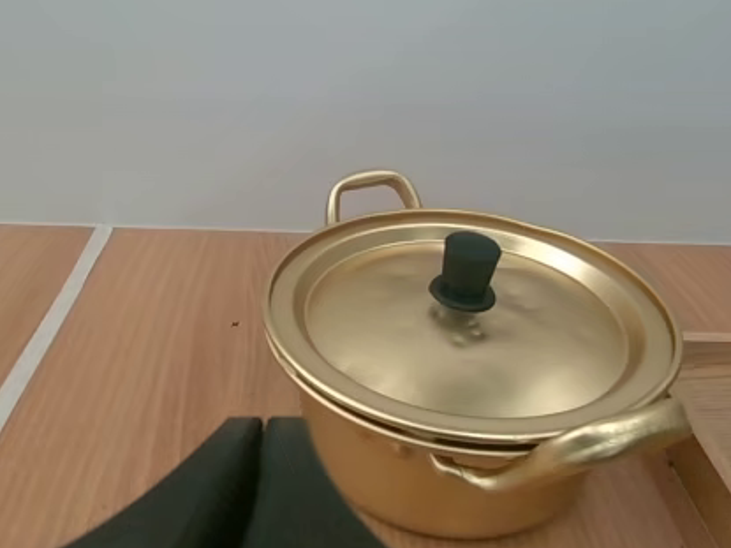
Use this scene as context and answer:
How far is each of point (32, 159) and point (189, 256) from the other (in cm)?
12.9

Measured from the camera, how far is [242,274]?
44.7 centimetres

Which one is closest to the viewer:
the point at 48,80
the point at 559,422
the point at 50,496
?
the point at 559,422

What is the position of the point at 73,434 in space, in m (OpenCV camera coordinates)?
(-0.137, 0.075, 0.315)

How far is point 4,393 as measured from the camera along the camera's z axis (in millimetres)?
335

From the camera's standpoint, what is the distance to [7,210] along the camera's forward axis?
0.48m

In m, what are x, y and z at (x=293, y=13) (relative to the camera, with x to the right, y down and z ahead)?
(-0.045, -0.161, 0.421)

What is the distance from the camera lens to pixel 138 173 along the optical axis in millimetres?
471

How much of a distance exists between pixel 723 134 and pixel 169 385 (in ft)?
1.31

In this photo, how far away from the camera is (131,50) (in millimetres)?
427

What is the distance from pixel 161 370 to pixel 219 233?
0.16 metres

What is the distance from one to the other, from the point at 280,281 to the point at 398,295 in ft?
0.17

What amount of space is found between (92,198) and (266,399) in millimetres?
230

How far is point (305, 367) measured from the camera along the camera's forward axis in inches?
9.97

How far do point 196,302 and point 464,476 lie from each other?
23.3 centimetres

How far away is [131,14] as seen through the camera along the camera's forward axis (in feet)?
1.36

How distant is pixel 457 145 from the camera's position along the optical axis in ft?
1.55

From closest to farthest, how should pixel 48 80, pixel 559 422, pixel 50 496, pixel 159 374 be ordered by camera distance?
pixel 559 422, pixel 50 496, pixel 159 374, pixel 48 80

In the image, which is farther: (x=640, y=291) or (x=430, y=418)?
(x=640, y=291)

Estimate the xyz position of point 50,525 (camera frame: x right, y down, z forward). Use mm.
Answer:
(-127, 101, 270)

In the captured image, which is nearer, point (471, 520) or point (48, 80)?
point (471, 520)

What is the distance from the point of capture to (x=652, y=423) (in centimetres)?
21.3
